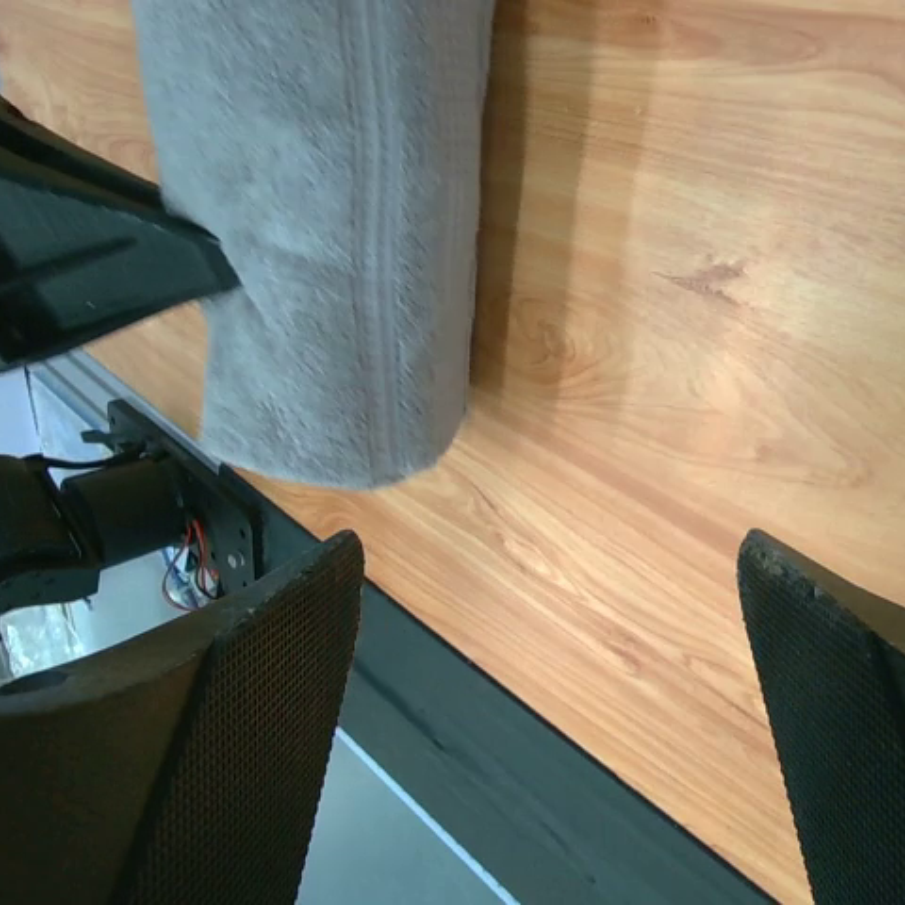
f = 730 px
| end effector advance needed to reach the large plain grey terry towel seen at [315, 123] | 11.8 cm |
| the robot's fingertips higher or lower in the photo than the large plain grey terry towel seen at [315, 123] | lower |
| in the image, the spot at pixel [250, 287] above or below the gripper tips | above |
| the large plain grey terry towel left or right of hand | left |
